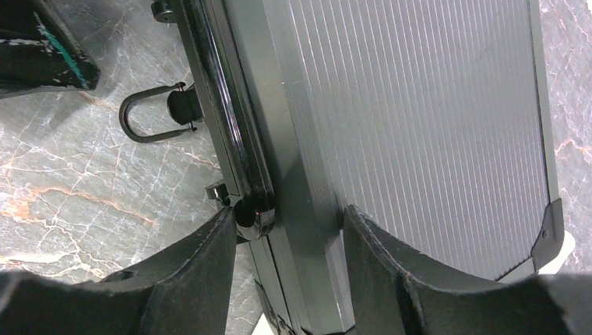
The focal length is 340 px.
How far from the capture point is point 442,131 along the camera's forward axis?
17.7 cm

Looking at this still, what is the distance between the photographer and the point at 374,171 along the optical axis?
15.9 centimetres

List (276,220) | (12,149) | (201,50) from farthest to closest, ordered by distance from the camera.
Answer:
1. (12,149)
2. (276,220)
3. (201,50)

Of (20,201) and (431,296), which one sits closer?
(431,296)

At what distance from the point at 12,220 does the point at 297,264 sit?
0.15 m

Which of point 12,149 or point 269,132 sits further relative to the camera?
point 12,149

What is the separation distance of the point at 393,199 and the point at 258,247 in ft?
0.27

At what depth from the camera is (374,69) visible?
15.5 cm

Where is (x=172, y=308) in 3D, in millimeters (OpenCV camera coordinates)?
(-22, 25, 60)

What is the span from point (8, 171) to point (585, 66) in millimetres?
595

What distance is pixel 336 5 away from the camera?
0.473ft

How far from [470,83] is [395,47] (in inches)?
2.18

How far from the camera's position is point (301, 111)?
0.14 m

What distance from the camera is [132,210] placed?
0.20m

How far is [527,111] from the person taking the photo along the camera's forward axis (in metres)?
0.21

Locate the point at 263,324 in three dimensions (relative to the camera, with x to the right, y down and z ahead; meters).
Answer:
(-0.023, 0.114, 0.242)

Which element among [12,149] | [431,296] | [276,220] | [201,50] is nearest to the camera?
[431,296]

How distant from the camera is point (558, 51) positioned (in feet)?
1.32

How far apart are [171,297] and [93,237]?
164 mm

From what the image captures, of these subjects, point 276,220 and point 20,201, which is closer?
point 276,220

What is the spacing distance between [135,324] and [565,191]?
1.720ft

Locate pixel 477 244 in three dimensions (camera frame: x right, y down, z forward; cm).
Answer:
(10.6, 4.5, 19.6)

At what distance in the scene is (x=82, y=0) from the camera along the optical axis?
18.5 cm
